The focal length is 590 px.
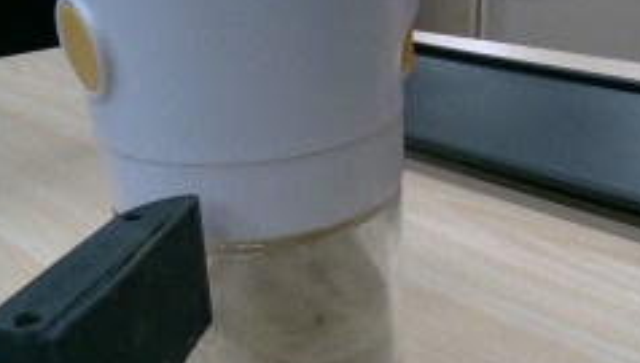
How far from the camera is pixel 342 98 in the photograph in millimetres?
99

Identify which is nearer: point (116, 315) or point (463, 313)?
point (116, 315)

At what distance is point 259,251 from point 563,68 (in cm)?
39.5

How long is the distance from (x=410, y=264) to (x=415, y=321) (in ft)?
0.117

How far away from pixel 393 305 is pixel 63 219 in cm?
21.4

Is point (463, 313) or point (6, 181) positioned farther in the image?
point (6, 181)

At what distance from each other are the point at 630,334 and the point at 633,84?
0.273 m

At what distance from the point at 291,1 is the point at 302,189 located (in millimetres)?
32

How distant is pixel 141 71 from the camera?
3.67 inches

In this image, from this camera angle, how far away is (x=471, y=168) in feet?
1.026

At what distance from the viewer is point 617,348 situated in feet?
0.597

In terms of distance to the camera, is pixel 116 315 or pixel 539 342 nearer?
pixel 116 315

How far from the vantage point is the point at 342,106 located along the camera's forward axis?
0.326 feet

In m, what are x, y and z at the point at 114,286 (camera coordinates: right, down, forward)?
(-0.023, 0.012, 0.069)

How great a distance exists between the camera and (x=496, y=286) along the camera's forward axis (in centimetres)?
21.7

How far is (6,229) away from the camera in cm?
29.0

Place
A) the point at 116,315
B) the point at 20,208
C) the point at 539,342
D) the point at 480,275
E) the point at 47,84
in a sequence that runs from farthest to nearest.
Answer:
1. the point at 47,84
2. the point at 20,208
3. the point at 480,275
4. the point at 539,342
5. the point at 116,315

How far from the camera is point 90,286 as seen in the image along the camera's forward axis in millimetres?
67

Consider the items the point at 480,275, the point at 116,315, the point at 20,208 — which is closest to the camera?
the point at 116,315

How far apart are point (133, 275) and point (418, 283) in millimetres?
165

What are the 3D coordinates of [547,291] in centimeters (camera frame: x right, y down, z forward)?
(8.6, 4.2, 21.1)

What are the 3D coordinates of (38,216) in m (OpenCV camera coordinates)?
(-0.132, 0.017, 0.301)

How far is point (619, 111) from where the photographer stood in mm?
366
